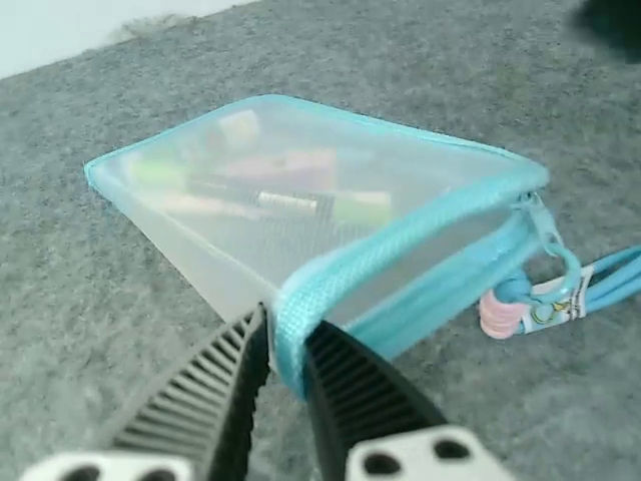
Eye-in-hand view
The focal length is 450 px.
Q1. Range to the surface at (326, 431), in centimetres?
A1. 8.7 centimetres

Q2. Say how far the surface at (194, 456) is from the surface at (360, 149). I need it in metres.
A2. 0.184 metres

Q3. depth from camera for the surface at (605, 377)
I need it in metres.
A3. 0.184 metres

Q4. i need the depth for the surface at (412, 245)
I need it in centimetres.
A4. 12.9 centimetres

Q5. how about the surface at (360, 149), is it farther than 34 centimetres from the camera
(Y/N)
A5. N

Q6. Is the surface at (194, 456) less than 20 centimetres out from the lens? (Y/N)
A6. Y

